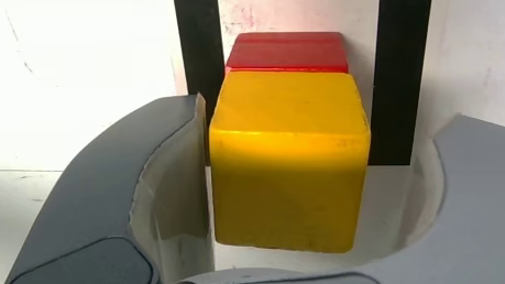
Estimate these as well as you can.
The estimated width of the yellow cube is 1.5 in.
